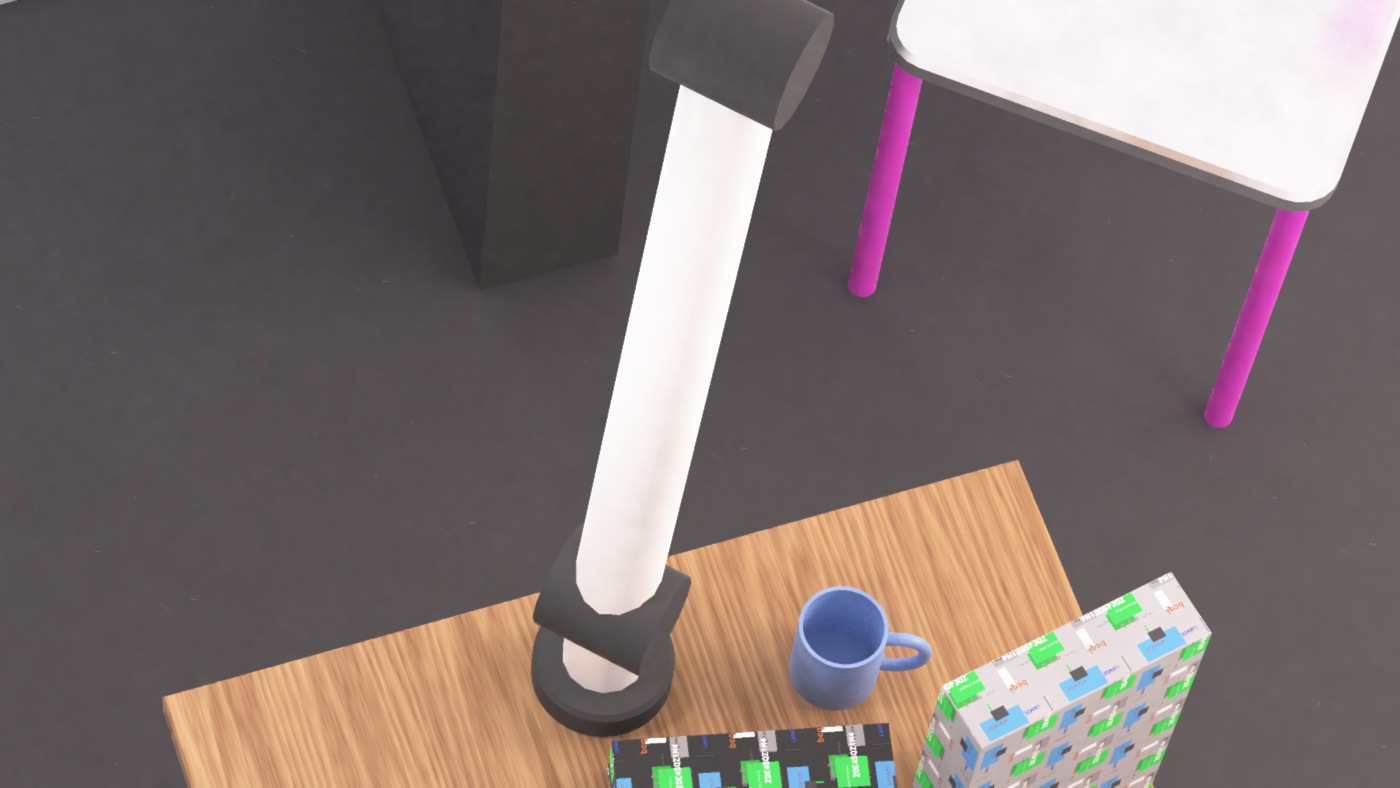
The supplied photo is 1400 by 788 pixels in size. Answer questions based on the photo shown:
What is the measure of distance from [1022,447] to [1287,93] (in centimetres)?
51.7

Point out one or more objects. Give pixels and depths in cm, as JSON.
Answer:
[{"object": "mug", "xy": [846, 648], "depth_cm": 384.3}]

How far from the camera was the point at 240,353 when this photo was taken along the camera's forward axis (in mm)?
4962

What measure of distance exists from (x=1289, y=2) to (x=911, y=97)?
36.5cm

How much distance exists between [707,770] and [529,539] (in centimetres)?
118.0

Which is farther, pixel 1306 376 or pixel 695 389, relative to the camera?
pixel 1306 376

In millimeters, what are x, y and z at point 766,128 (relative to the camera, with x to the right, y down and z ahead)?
(42, -169, 3204)

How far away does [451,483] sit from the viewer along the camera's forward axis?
16.119 ft

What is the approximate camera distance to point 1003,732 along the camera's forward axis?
11.483 feet

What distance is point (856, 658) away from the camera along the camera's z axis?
3.839 metres

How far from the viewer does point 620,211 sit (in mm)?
4966

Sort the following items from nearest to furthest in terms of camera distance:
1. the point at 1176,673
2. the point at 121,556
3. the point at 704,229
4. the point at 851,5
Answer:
the point at 704,229
the point at 1176,673
the point at 121,556
the point at 851,5

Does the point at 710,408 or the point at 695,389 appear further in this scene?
the point at 710,408

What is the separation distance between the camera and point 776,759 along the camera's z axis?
374.0 cm

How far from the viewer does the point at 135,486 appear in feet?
16.026

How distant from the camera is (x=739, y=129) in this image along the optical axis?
3.187 meters

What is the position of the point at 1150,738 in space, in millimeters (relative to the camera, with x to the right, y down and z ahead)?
(330, 253, 3684)

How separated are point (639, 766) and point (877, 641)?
21.6 centimetres
